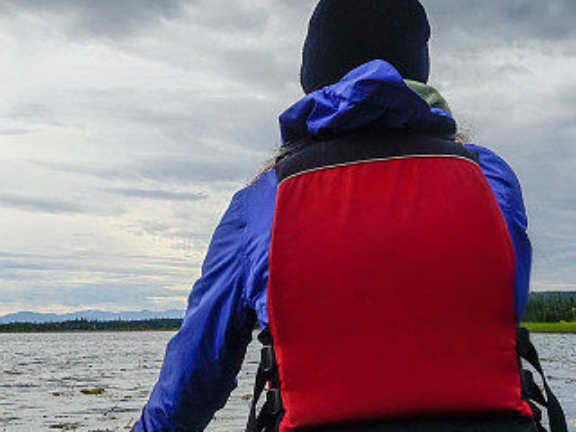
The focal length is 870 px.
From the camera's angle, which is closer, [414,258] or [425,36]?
[414,258]

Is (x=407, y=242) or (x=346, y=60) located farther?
(x=346, y=60)

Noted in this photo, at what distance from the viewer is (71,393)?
2655 centimetres

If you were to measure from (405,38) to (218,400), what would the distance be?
141 cm

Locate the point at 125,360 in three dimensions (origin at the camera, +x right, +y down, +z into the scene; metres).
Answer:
(-10.11, 9.09, 56.19)

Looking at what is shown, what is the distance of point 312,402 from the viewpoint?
248 cm

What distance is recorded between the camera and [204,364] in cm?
289

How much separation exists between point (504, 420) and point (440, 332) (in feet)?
1.10

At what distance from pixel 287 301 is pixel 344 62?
0.93 meters

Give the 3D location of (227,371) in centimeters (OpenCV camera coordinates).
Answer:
(-20, 52, 298)

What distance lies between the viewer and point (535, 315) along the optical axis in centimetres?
293

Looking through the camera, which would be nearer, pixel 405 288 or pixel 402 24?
pixel 405 288

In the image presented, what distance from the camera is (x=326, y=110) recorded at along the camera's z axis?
2557 mm

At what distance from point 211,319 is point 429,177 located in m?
0.87

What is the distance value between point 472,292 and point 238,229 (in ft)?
2.58

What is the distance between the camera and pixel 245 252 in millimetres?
2727

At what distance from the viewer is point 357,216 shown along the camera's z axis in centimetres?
244

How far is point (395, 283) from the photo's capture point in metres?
2.39

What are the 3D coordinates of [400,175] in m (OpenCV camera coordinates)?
(0.33, -0.12, 2.48)

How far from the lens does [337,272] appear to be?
95.2 inches

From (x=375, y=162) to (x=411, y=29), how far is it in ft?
2.34
